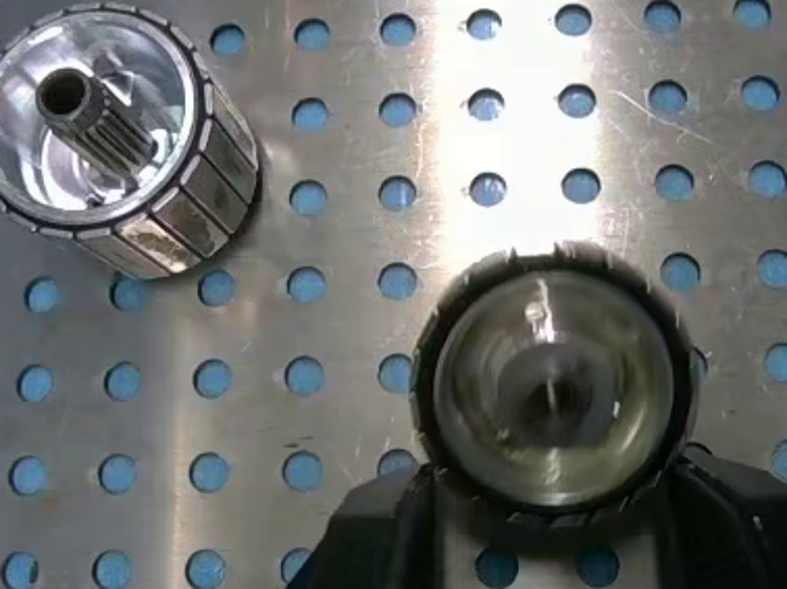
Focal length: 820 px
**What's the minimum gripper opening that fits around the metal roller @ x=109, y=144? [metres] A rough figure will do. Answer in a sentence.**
A grasp on the metal roller @ x=109, y=144 requires a jaw opening of about 0.03 m.

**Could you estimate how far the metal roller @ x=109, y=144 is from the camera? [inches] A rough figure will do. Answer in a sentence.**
The z-distance from the camera to the metal roller @ x=109, y=144 is 4 in.

